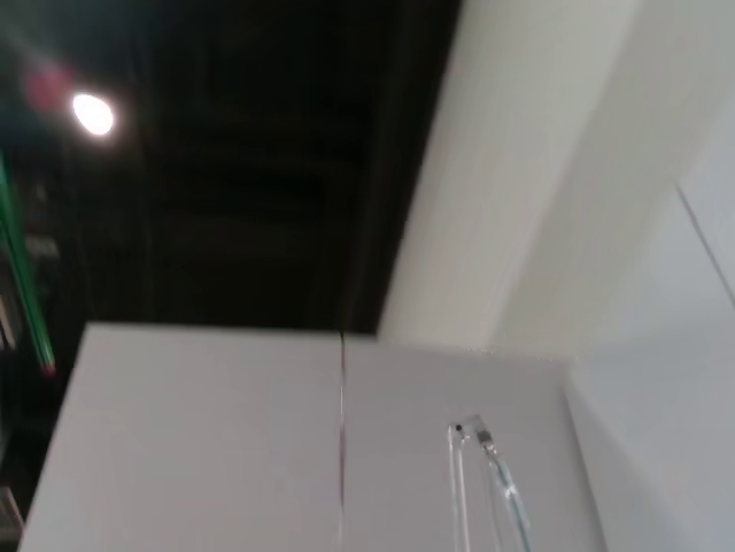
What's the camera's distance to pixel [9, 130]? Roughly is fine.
I'd say 2.8 m.
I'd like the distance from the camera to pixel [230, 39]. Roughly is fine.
2.4 m, roughly.
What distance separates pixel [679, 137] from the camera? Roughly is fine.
Somewhere near 1.0 m.
